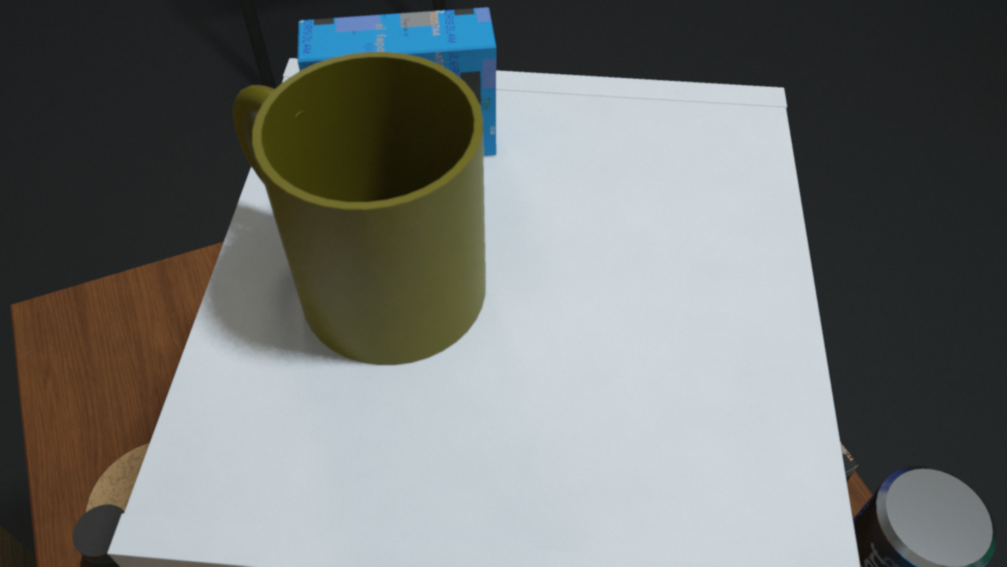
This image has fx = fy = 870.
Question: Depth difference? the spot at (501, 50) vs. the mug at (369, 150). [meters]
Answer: Around 1.62 m

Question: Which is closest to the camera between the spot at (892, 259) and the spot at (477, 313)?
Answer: The spot at (477, 313)

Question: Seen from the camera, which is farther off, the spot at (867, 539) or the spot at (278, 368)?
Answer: The spot at (867, 539)

